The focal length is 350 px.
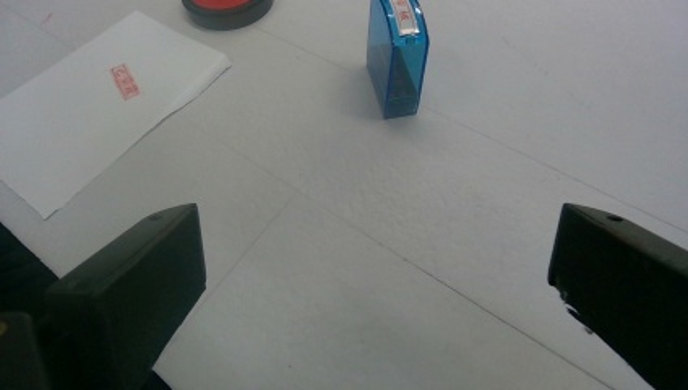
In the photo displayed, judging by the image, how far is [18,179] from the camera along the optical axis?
209 millimetres

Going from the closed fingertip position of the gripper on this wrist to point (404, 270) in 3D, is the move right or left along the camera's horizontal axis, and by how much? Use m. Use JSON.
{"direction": "right", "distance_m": 0.021}

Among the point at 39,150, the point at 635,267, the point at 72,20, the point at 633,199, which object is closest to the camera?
the point at 635,267

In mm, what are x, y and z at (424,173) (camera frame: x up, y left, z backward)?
(12, -45, -198)

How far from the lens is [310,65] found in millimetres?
242

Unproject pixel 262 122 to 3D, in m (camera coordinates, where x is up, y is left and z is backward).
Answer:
(0.045, 0.051, -0.220)

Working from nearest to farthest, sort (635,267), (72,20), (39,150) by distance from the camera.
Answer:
(635,267), (39,150), (72,20)

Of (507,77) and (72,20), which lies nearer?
(507,77)

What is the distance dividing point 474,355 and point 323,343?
67mm

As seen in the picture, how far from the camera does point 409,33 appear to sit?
0.564 ft

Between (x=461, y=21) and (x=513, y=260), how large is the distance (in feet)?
0.589

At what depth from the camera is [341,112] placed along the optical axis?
8.69 inches

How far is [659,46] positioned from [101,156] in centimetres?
37.0

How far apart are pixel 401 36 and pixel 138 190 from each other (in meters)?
0.167

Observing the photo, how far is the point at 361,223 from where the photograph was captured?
0.186m

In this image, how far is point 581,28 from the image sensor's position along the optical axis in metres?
0.248

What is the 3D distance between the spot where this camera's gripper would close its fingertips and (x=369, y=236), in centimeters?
7.2

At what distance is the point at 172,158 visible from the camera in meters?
0.211

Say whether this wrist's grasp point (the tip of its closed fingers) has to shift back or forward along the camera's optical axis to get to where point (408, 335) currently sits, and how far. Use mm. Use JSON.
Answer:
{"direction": "forward", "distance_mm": 47}

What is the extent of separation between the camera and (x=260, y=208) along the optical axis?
0.193 metres

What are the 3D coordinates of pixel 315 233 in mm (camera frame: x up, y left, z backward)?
(-20, 14, -185)

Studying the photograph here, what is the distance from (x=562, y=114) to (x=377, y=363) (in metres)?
0.181

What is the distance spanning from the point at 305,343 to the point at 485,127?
0.517ft

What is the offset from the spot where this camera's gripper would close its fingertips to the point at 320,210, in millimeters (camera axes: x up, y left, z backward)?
(-2, 21, -78)

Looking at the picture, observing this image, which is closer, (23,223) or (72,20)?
(23,223)

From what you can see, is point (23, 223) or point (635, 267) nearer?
point (635, 267)

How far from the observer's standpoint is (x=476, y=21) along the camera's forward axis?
256mm
